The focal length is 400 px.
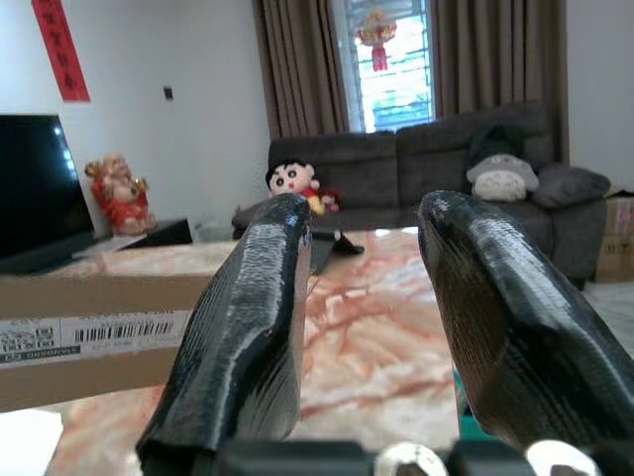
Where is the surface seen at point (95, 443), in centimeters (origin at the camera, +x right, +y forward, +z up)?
(-18.1, 33.7, -17.5)

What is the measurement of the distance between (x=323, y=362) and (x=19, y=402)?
249 mm

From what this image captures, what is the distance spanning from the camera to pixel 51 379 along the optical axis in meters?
0.23

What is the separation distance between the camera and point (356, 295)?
0.54 meters

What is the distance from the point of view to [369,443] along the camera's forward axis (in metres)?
0.29

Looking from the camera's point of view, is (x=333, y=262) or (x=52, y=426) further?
(x=333, y=262)

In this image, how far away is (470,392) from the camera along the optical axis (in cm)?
7.5

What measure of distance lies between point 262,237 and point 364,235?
0.76 meters

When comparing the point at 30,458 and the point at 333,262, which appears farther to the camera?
the point at 333,262

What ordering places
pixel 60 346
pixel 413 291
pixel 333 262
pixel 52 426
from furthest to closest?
pixel 333 262
pixel 413 291
pixel 52 426
pixel 60 346

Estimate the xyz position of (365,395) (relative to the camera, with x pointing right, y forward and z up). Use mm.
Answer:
(45, 345, -139)

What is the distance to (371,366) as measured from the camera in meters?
0.38

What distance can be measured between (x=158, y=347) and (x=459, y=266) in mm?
242

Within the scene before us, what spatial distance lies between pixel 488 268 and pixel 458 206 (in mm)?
19

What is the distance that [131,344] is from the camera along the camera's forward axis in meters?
0.25

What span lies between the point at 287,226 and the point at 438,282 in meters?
0.04

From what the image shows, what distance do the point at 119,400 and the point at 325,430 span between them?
213 millimetres

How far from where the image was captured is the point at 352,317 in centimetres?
48.3

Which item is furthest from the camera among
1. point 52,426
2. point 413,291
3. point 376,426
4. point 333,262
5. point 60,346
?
point 333,262

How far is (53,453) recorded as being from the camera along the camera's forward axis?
330 mm

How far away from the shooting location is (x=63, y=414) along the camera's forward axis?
1.254 ft

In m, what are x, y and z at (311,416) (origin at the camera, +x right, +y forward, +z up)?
(-0.001, 0.329, -0.150)
